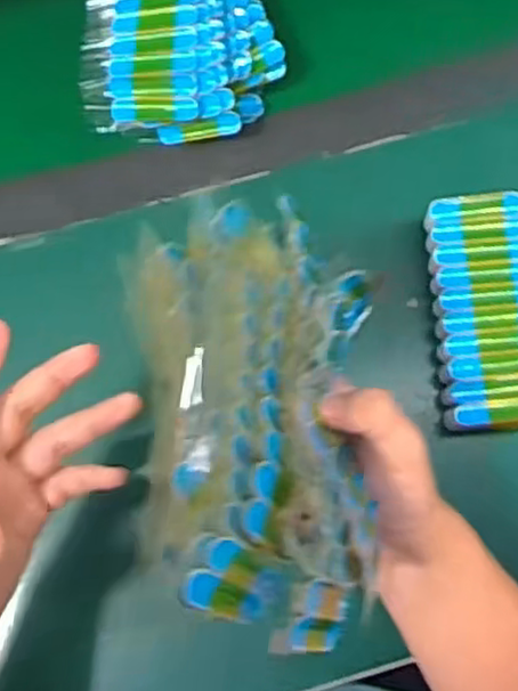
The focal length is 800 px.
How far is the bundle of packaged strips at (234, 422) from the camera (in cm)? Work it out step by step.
Edges: (280, 197), (286, 652)
Actual size ≈ 21.3 cm
Apparent size = √((286 − 280)² + (652 − 197)²) = 455 px
Distance = focal length × actual size / apparent size = 800 × 21.3 / 455 = 37.5 cm
